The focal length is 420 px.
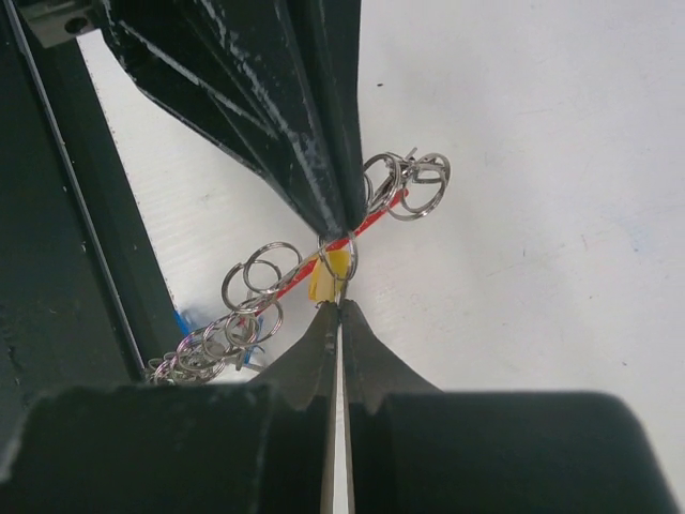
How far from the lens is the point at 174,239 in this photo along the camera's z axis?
26.4 centimetres

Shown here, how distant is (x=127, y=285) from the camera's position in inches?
10.32

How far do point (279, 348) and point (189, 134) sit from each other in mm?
150

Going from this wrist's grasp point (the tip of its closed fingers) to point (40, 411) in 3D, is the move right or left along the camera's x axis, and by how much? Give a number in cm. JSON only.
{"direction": "left", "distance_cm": 2.3}

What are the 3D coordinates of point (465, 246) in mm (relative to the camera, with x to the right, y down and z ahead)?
(80, -10, 274)

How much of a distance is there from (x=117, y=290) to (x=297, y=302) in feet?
0.372

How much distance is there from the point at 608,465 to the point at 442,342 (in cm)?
24.5

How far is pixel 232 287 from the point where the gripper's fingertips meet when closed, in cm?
13.3

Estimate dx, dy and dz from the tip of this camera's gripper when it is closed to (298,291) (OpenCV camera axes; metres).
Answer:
(-0.027, 0.001, 0.115)

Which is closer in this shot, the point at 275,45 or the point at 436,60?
the point at 275,45

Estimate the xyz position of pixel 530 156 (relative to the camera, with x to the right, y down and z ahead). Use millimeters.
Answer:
(127, -72, 282)

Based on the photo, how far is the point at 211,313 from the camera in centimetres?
26.1

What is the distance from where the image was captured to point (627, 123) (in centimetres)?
28.9

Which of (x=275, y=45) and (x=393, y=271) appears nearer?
(x=275, y=45)

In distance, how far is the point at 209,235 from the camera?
0.265 metres

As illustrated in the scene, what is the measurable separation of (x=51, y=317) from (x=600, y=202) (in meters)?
0.363

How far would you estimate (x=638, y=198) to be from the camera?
0.932 ft

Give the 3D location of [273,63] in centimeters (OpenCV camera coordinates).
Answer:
(-1.5, -4.3, 8.9)

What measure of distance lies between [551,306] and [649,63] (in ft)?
0.621

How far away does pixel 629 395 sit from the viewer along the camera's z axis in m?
0.271

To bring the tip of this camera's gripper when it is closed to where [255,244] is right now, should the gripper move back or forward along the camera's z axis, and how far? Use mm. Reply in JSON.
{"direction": "forward", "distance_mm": 117}

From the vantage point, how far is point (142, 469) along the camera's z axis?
0.030 metres

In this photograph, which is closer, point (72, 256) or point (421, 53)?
point (72, 256)

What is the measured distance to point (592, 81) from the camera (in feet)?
0.952
